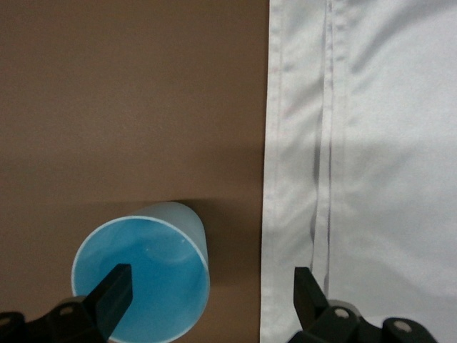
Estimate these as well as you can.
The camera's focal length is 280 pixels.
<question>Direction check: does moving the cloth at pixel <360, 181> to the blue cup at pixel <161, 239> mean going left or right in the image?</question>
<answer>Left</answer>
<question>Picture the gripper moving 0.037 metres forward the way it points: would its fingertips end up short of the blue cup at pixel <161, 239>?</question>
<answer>Yes</answer>
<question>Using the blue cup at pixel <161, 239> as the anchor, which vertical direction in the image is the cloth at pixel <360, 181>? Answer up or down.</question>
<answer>Up</answer>
